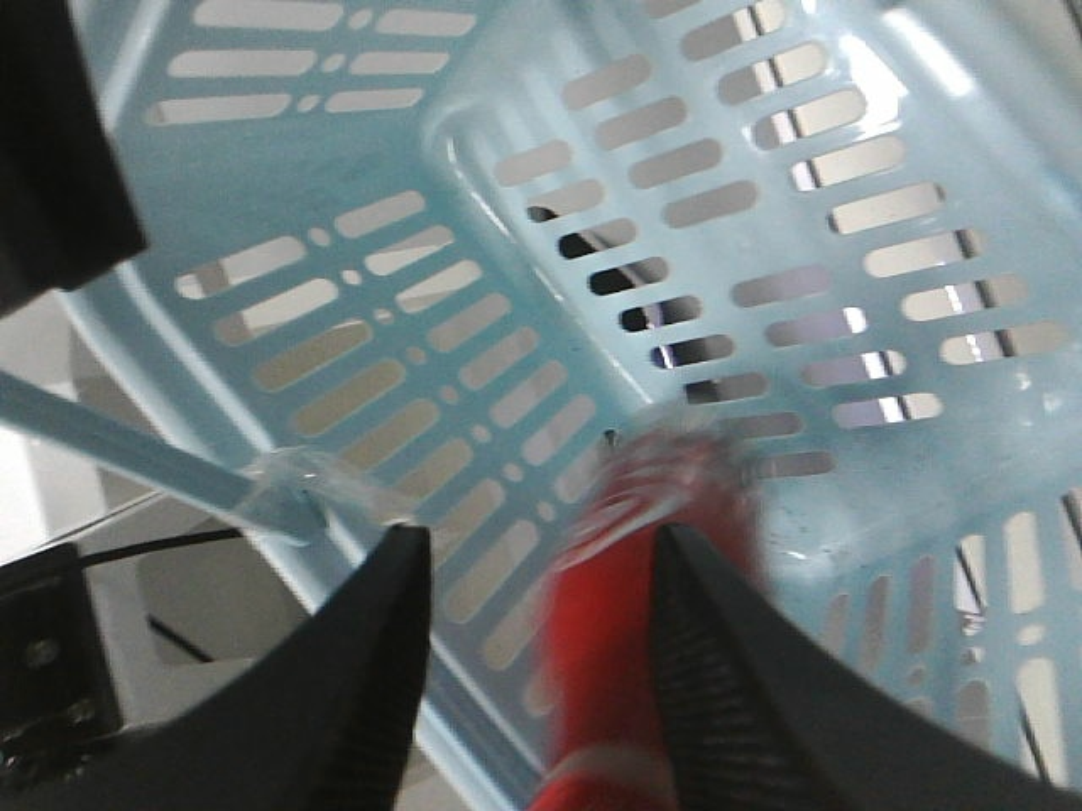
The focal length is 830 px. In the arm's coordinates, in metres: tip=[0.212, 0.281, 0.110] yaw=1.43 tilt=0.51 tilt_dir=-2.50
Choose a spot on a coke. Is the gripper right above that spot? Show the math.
Coke: at (617, 642)
Going straight down, the gripper lands at: (670, 502)
Error right in the image ~ 0.001 m
Error up in the image ~ -0.019 m
Image right, in the arm's axes = (cos(yaw), sin(yaw)) = (cos(1.43), sin(1.43)) = (0.140, 0.990)
Image up, in the arm's axes = (-sin(yaw), cos(yaw)) = (-0.990, 0.140)
Move = error right * image right + error up * image up = 0.001 * (0.140, 0.990) + (-0.019) * (-0.990, 0.140) = (0.019, -0.002) m
Target = tip + move = (0.212, 0.281) + (0.019, -0.002) = (0.231, 0.279) m
Distance to move = sqrt(0.019**2 + (-0.002)**2) = 0.019 m
Lined up (within 0.02 m)? 0.019 < 0.02, so yes
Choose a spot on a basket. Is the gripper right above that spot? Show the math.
Basket: at (340, 203)
Going straight down, the gripper lands at: (670, 502)
Error right in the image ~ -0.140 m
Error up in the image ~ 0.093 m
Image right, in the arm's axes = (cos(yaw), sin(yaw)) = (cos(1.43), sin(1.43)) = (0.140, 0.990)
Image up, in the arm's axes = (-sin(yaw), cos(yaw)) = (-0.990, 0.140)
Move = error right * image right + error up * image up = -0.140 * (0.140, 0.990) + 0.093 * (-0.990, 0.140) = (-0.112, -0.126) m
Target = tip + move = (0.212, 0.281) + (-0.112, -0.126) = (0.100, 0.155) m
Distance to move = sqrt((-0.112)**2 + (-0.126)**2) = 0.169 m
Lined up (within 0.02 m)? 0.169 >= 0.02, so no
